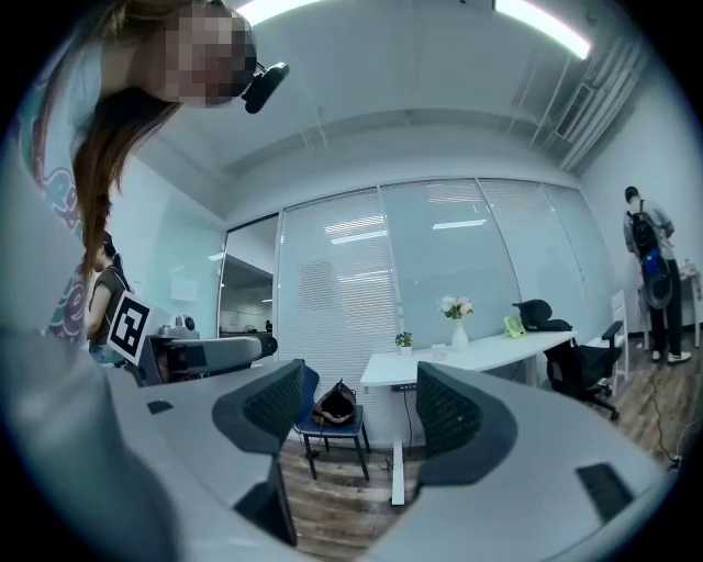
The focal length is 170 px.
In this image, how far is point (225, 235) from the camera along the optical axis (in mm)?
1842

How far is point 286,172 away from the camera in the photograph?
5.997 ft

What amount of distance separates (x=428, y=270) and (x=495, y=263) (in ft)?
2.012

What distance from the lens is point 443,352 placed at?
767 mm

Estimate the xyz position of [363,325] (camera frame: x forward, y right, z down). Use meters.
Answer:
(1.278, 0.059, 0.301)

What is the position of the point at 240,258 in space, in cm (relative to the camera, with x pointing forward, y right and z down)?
(184.8, -147.6, -36.9)

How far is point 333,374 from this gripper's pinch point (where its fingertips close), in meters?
1.308

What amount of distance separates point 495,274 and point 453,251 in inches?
16.55

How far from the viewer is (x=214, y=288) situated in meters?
1.644

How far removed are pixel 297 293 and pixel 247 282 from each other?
0.879 m

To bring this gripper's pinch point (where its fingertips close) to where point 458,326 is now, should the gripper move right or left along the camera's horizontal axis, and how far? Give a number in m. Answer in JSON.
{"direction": "right", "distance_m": 0.630}

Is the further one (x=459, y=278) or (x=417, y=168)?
(x=417, y=168)

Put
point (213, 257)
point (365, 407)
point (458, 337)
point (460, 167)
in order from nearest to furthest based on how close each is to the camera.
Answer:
point (458, 337) → point (365, 407) → point (460, 167) → point (213, 257)

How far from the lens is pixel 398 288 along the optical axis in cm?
128.5

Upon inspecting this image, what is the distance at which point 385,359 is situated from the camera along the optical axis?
3.213 ft

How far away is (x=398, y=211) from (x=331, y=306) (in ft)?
3.479

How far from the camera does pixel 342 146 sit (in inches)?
68.86

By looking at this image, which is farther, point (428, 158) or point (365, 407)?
point (428, 158)

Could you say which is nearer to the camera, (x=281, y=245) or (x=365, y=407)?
(x=365, y=407)

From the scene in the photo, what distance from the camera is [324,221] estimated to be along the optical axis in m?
1.568

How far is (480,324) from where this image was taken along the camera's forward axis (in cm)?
109.8

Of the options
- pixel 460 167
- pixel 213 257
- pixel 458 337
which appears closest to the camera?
pixel 458 337

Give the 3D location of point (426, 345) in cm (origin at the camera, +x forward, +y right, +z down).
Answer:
(116.0, 54.0, 44.0)

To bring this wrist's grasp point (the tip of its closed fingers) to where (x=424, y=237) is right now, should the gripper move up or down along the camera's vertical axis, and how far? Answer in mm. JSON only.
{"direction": "up", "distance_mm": 481}

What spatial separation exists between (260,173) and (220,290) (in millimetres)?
1746

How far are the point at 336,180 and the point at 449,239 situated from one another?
131.4 centimetres

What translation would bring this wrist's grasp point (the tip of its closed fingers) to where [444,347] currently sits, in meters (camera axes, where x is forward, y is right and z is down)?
(0.671, 0.472, 0.262)
